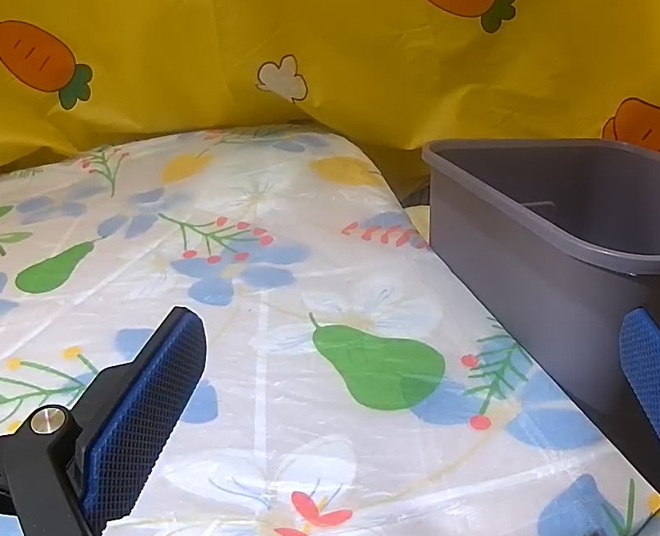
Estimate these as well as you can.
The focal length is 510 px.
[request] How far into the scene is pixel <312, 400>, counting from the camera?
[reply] 26.1 cm
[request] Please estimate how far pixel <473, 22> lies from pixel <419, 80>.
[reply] 10.6 cm
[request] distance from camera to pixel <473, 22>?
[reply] 57.8 cm
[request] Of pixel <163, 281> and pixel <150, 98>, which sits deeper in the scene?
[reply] pixel <150, 98>
